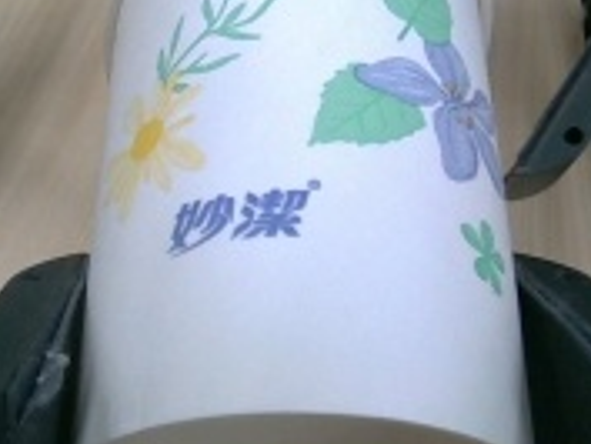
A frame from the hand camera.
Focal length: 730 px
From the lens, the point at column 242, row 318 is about 6.5 centimetres away.
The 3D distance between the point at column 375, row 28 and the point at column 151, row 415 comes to 4.8 centimetres.
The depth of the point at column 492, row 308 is 7.3 centimetres.
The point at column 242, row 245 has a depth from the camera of 6.9 centimetres.
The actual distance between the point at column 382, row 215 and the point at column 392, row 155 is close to 0.7 centimetres.
